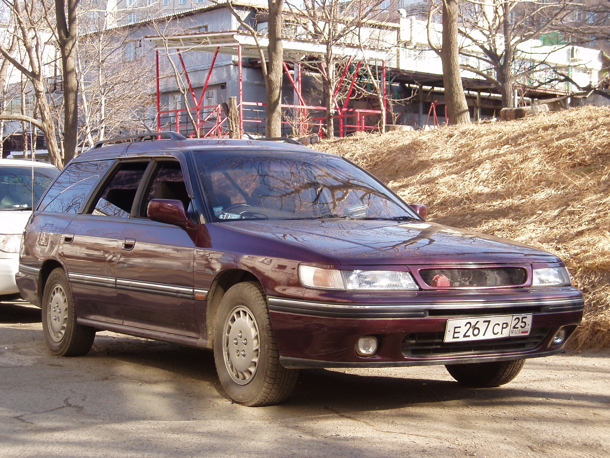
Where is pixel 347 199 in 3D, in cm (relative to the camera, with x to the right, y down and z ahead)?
(31, -22, 543)

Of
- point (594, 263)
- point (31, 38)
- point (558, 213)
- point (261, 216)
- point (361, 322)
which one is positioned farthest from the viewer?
point (31, 38)

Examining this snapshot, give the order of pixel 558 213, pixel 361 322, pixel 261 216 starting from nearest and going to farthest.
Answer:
pixel 361 322
pixel 261 216
pixel 558 213

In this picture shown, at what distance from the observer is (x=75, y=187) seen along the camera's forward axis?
6.66 m

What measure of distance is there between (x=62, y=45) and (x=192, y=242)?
1222 cm

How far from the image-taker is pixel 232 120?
17.2 m

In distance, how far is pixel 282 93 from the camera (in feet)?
127

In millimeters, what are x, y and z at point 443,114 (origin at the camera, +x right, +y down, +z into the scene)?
(8359, -6897, 45250)

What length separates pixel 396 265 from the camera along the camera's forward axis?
4102 mm

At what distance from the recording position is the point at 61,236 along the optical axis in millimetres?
6340

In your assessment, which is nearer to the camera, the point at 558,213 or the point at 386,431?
the point at 386,431

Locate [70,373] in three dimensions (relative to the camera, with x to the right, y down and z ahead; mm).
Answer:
(-1790, 1098, 5699)

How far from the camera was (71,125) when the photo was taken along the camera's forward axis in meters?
15.5

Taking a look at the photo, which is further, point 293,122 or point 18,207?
point 293,122

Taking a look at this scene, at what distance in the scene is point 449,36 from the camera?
53.5 feet

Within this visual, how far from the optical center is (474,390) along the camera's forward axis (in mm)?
5145

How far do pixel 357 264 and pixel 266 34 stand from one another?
70.7ft

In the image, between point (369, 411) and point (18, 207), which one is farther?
point (18, 207)

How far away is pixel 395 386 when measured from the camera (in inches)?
206

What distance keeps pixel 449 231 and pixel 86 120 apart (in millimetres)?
29416

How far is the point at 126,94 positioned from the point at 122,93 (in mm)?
781

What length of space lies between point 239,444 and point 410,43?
29488 mm

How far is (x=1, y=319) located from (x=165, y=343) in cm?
269
